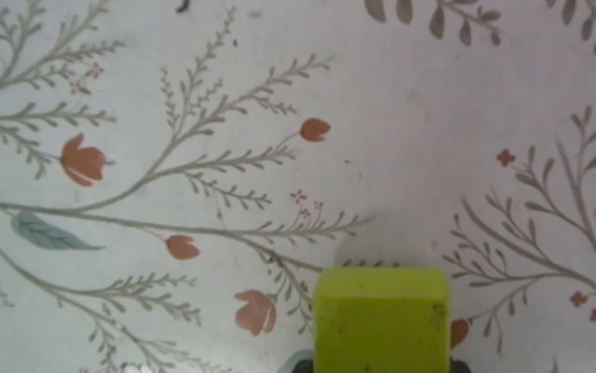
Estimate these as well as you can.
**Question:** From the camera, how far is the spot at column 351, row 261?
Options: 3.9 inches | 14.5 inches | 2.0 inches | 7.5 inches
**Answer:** 3.9 inches

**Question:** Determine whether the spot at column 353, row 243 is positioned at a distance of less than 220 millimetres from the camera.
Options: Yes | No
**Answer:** Yes

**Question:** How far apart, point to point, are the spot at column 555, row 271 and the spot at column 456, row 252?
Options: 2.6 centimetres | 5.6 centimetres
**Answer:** 2.6 centimetres

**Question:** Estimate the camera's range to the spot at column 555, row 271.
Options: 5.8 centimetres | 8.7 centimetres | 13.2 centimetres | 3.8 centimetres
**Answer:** 8.7 centimetres

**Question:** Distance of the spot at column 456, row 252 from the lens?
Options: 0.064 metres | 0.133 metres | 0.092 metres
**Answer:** 0.092 metres

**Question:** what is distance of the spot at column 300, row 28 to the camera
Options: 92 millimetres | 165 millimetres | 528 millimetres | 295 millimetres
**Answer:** 92 millimetres

